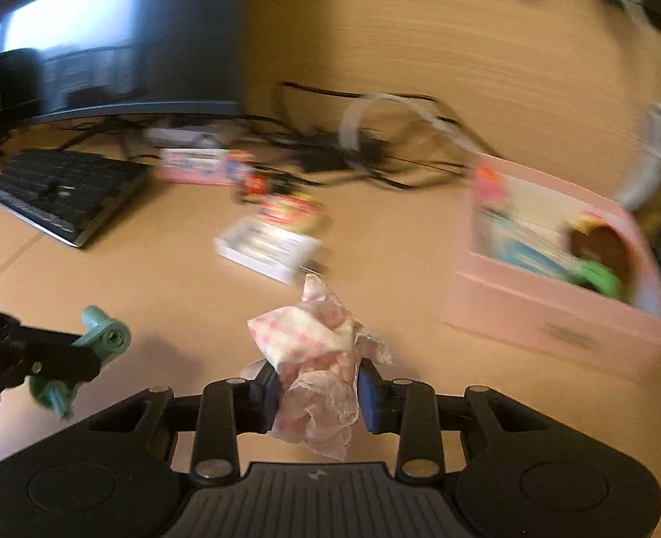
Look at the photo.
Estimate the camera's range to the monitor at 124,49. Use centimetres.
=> 34.2 cm.
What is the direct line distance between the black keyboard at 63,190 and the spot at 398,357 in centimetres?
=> 43.1 cm.
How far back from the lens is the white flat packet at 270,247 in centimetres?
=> 29.9 cm.
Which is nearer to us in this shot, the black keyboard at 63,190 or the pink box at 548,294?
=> The pink box.
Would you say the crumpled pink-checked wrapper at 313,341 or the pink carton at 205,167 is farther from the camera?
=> The pink carton.
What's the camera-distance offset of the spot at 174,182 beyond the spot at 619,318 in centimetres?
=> 22.5 cm.
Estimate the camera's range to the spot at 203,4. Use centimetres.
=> 28.1 cm.
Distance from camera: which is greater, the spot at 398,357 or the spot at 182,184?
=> The spot at 182,184.
